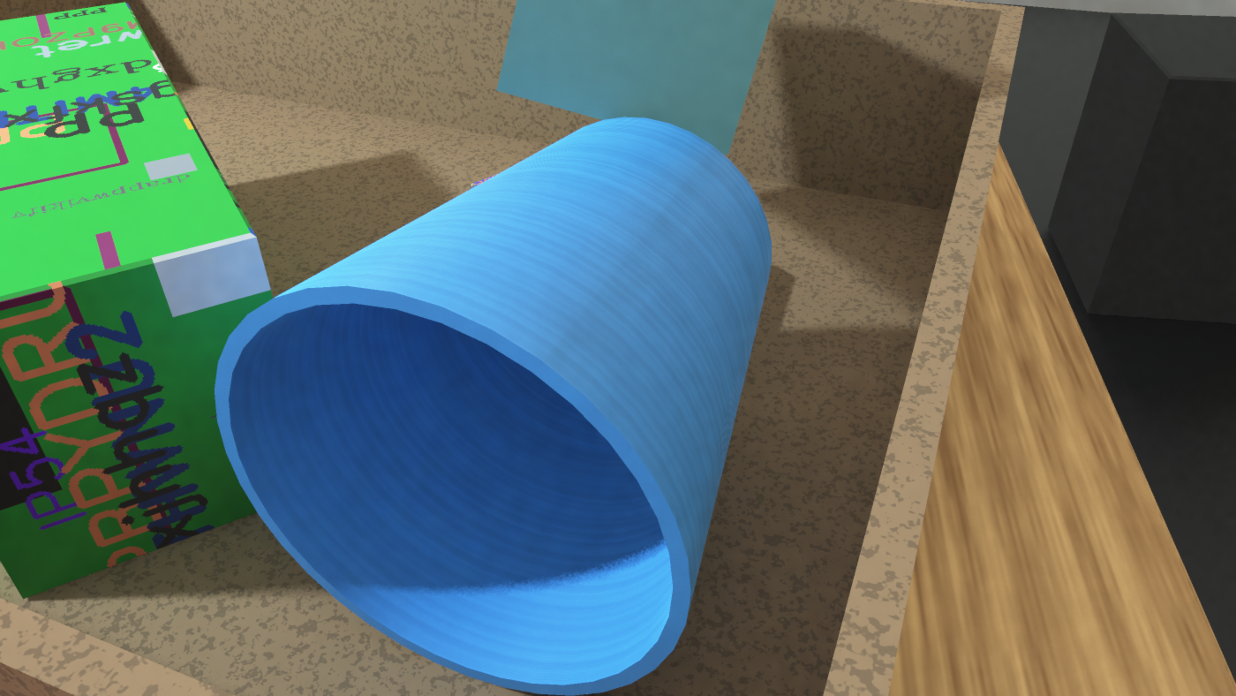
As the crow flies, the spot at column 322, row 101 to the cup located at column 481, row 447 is 27 centimetres.
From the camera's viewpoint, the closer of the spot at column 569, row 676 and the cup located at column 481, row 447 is the spot at column 569, row 676.
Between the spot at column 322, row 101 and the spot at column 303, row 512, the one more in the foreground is the spot at column 303, row 512.
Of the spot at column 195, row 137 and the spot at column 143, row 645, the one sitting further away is the spot at column 195, row 137.
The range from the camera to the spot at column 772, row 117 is 35 centimetres.
